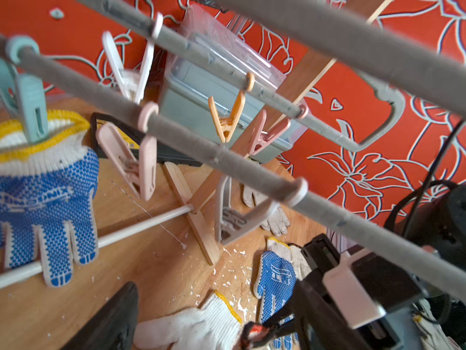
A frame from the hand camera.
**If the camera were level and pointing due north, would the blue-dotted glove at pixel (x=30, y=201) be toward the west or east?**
west

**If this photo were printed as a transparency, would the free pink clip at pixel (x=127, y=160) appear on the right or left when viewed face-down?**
right

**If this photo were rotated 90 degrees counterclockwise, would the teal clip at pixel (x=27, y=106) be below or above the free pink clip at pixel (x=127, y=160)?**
below

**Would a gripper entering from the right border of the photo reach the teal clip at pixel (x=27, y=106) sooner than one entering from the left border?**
no

